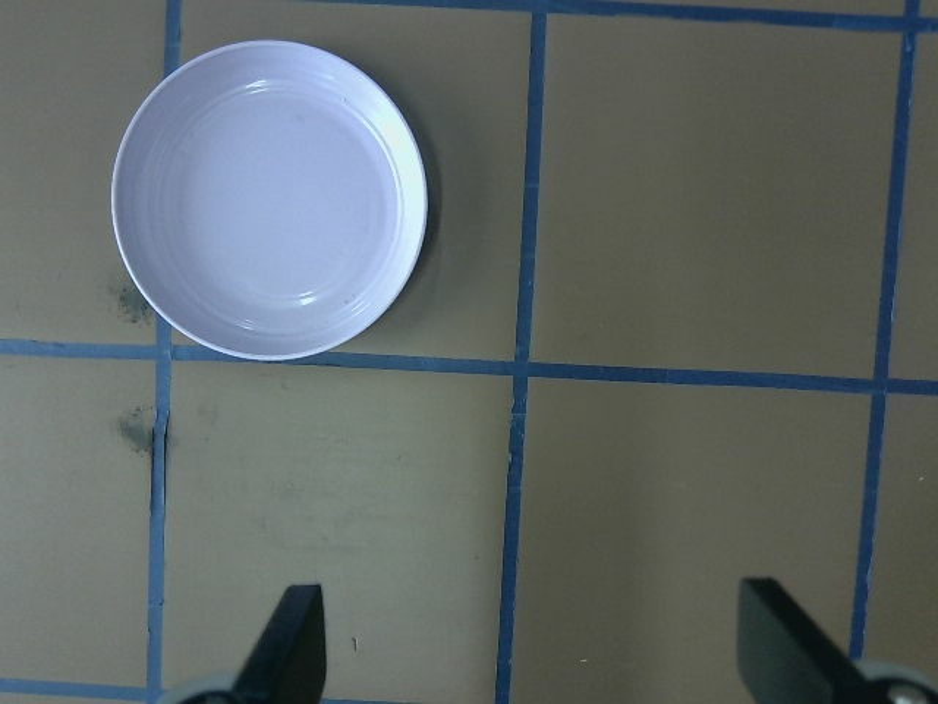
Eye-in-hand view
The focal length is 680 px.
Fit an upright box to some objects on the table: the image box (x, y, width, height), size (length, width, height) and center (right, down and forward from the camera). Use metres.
white plate: [111, 41, 315, 318]; [0.193, 0.192, 0.022]; [-0.128, -0.096, 0.440] m

